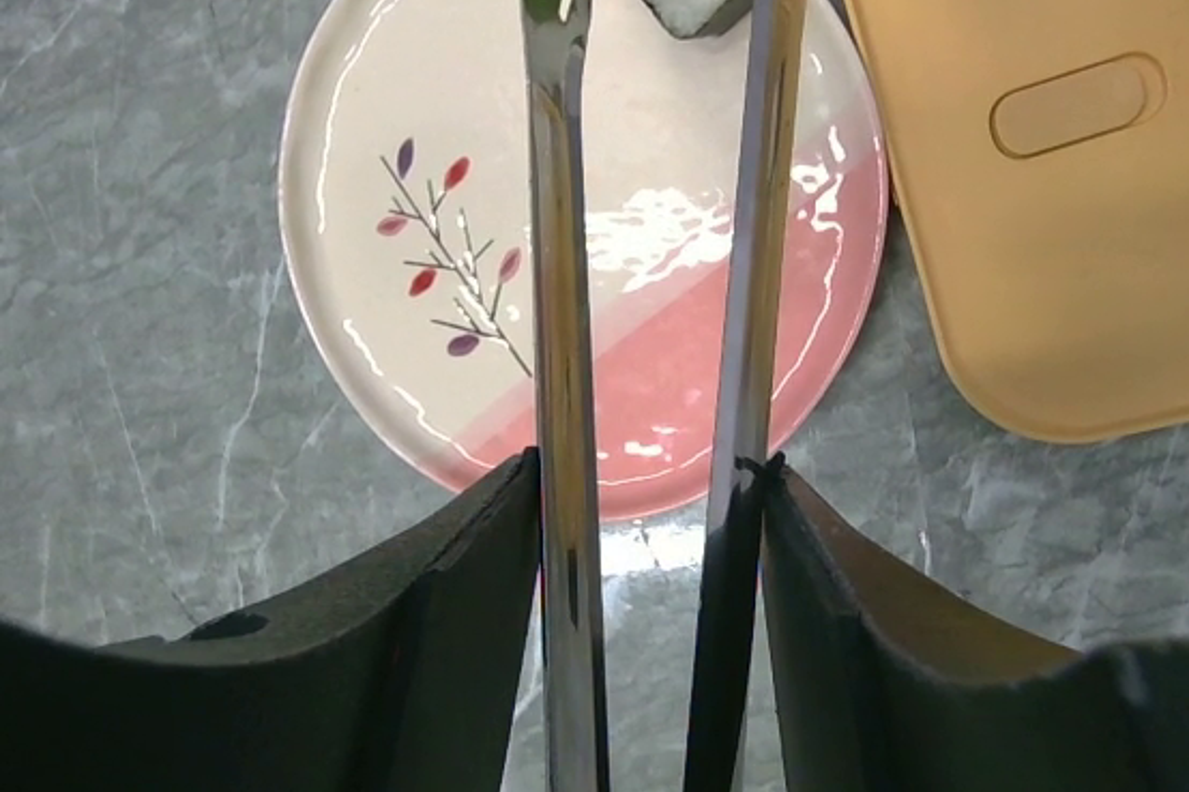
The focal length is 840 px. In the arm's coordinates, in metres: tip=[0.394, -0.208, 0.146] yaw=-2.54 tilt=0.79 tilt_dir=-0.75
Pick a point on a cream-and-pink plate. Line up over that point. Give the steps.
Cream-and-pink plate: pixel (402, 140)
Going straight down, the gripper lands at: (753, 386)
Offset right in the picture ≈ -0.122 m
Offset up in the picture ≈ 0.082 m
Picture right, in the arm's axes = (cos(yaw), sin(yaw)) = (cos(-2.54), sin(-2.54)) = (-0.824, -0.566)
Picture up, in the arm's axes = (-sin(yaw), cos(yaw)) = (0.566, -0.824)
Move = offset right × picture right + offset up × picture up = -0.122 × (-0.824, -0.566) + 0.082 × (0.566, -0.824) = (0.147, 0.001) m
Target = tip + move = (0.394, -0.208) + (0.147, 0.001) = (0.541, -0.207) m
Distance to move = √(0.147² + 0.001²) = 0.147 m
Lined up to begin with (within 0.02 m)? 0.147 ≥ 0.02, so no
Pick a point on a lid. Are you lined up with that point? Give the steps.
Lid: pixel (1061, 26)
Going straight down, the gripper lands at: (753, 386)
Offset right in the picture ≈ 0.087 m
Offset up in the picture ≈ 0.105 m
Picture right, in the arm's axes = (cos(yaw), sin(yaw)) = (cos(-2.54), sin(-2.54)) = (-0.824, -0.566)
Picture up, in the arm's axes = (-sin(yaw), cos(yaw)) = (0.566, -0.824)
Move = offset right × picture right + offset up × picture up = 0.087 × (-0.824, -0.566) + 0.105 × (0.566, -0.824) = (-0.012, -0.136) m
Target = tip + move = (0.394, -0.208) + (-0.012, -0.136) = (0.382, -0.344) m
Distance to move = √((-0.012)² + (-0.136)²) = 0.137 m
Lined up (within 0.02 m)? 0.137 ≥ 0.02, so no
